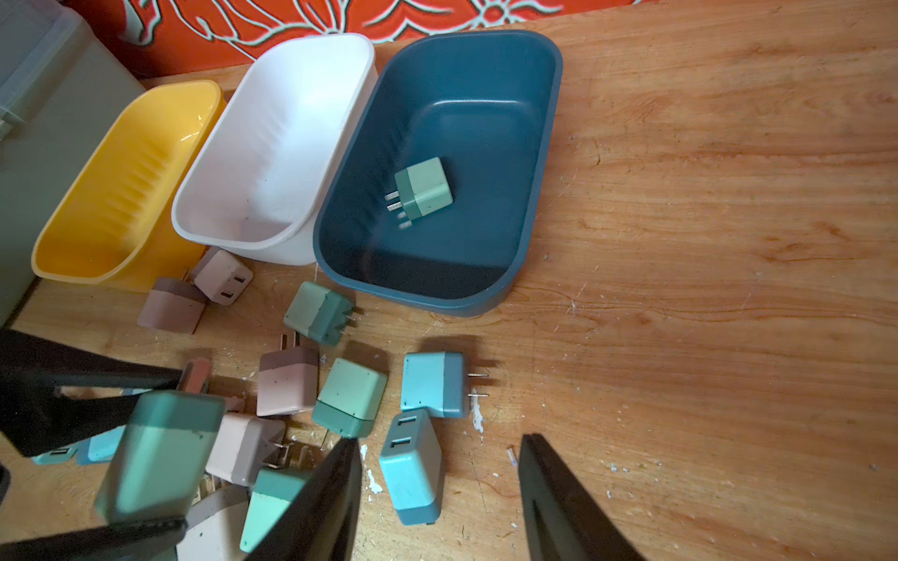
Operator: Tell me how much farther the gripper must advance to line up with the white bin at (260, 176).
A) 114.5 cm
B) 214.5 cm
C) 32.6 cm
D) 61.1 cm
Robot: C)
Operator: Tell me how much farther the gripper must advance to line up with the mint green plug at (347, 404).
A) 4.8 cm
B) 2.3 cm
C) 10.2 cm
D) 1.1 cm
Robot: C)
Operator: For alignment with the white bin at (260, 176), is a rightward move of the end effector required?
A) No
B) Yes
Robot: A)
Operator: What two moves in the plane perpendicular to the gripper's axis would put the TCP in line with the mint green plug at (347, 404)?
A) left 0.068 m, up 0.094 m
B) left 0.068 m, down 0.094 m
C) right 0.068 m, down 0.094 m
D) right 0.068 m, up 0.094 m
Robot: B)
